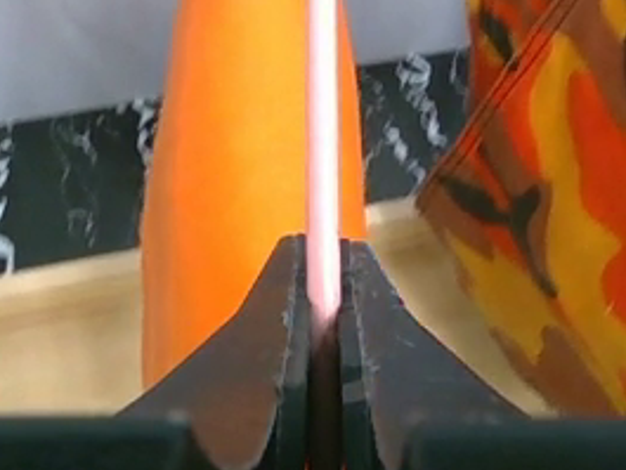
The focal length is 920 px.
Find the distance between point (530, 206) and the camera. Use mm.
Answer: About 458 millimetres.
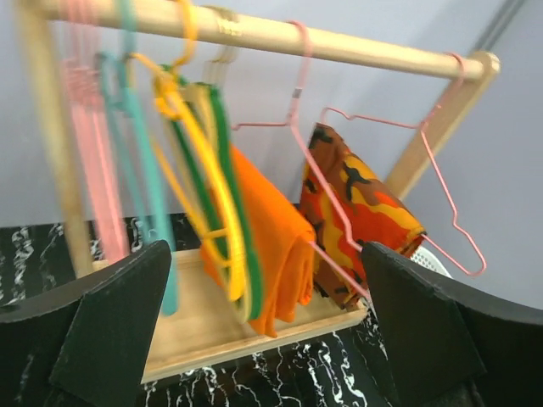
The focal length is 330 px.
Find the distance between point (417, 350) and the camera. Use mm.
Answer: About 96 millimetres.
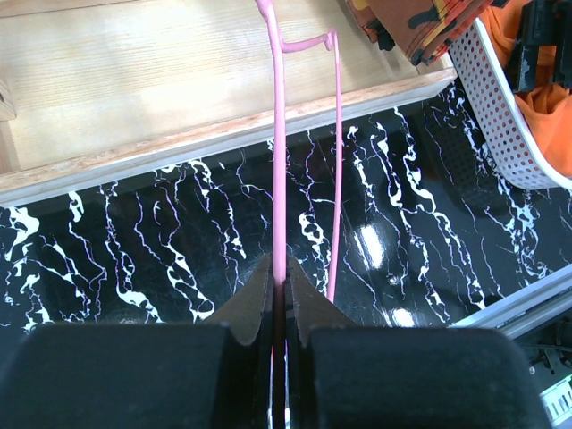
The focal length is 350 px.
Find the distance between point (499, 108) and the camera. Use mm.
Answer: About 455 millimetres.
